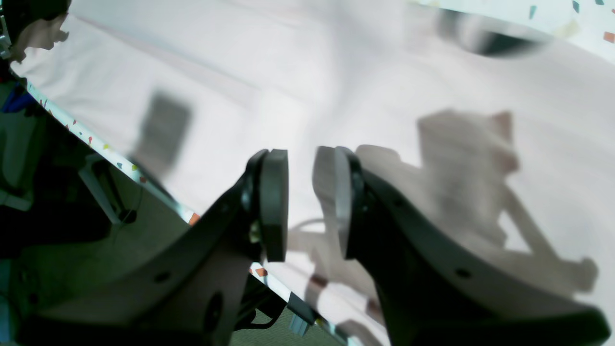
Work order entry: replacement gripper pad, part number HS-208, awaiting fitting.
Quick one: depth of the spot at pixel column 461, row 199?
163 millimeters.
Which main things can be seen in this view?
Black gripper fingers, pale cloth, speckled surface edge, green floor
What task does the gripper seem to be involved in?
Handling or arranging pale fabric
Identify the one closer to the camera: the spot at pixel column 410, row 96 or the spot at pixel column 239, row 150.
The spot at pixel column 410, row 96.
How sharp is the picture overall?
Blurry in much of the frame
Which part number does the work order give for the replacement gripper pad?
The part number given is HS-208.
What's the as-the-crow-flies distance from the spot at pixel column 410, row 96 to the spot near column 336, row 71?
55 millimeters.
